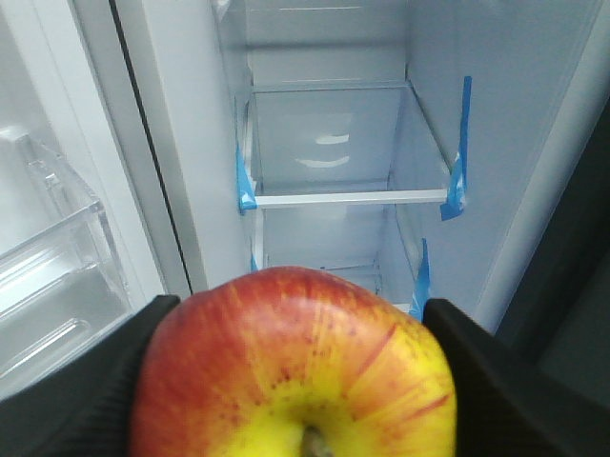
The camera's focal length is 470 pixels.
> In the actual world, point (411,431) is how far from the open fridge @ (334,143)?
100.6 cm.
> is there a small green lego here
No.
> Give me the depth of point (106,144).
28.4 cm.
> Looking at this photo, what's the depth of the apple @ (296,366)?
7.6 cm.
